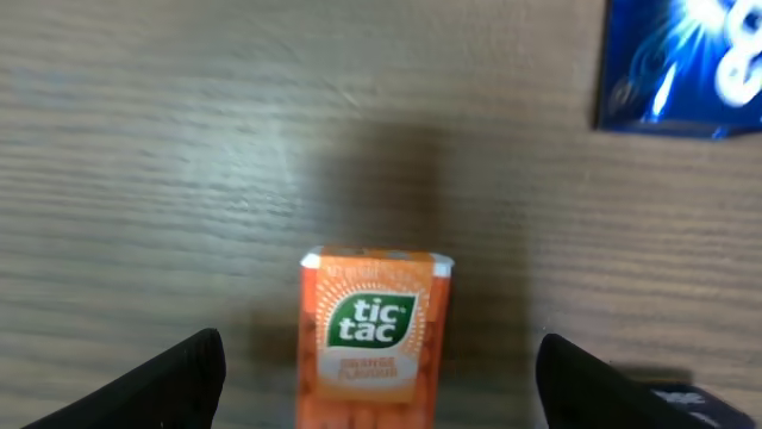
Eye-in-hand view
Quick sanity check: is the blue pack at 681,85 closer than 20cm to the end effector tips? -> yes
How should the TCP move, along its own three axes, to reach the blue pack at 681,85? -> 7.6cm right / 6.1cm up / 3.6cm forward
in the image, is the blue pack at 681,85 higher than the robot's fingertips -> yes
